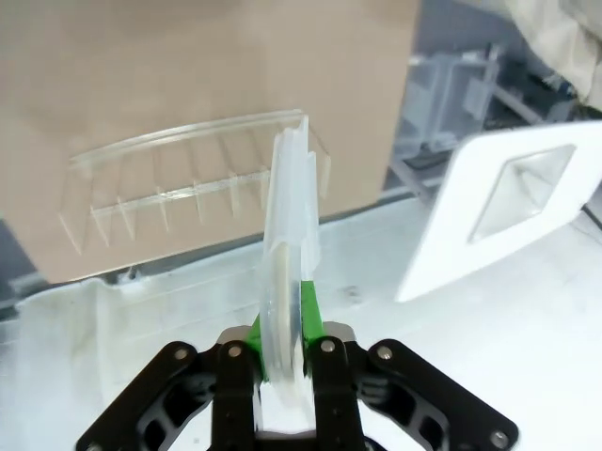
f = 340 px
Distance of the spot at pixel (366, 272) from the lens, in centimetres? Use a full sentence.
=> The distance from the camera to the spot at pixel (366, 272) is 174.5 cm.
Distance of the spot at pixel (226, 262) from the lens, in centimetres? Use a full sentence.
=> The distance from the camera to the spot at pixel (226, 262) is 179.5 cm.
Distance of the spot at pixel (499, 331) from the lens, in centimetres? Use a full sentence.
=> The distance from the camera to the spot at pixel (499, 331) is 146.9 cm.
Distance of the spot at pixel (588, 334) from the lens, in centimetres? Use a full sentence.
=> The distance from the camera to the spot at pixel (588, 334) is 138.1 cm.
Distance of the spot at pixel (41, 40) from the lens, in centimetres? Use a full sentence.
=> The distance from the camera to the spot at pixel (41, 40) is 23.8 cm.
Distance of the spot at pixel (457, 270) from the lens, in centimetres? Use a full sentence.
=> The distance from the camera to the spot at pixel (457, 270) is 102.8 cm.
